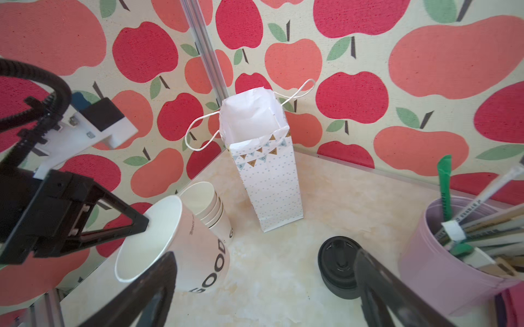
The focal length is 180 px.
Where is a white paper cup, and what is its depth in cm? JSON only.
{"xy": [199, 196], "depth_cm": 41.5}
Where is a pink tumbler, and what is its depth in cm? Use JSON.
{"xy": [453, 286], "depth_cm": 26.3}
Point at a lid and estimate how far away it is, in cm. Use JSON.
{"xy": [339, 249], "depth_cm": 35.5}
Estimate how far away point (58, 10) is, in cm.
40.2
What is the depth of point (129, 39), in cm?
51.1
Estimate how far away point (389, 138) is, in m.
0.50
